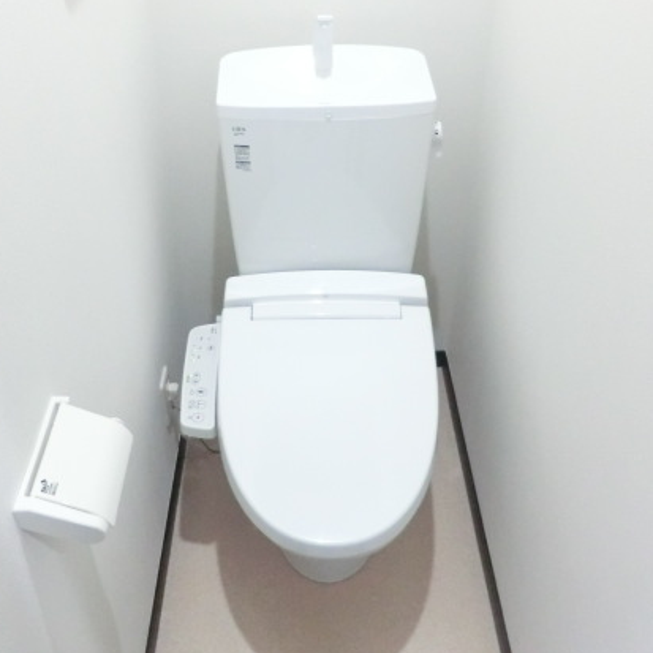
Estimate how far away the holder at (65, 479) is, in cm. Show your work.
Endpoints: (99, 413), (54, 538)
True size ≈ 15.8 cm
Size in pixels = √((99 − 54)² + (538 − 413)²) = 133 px
Focal length ≈ 700 px
Distance from the camera = focal length × true size / size in pixels = 700 × 15.8 / 133 = 83.2 cm
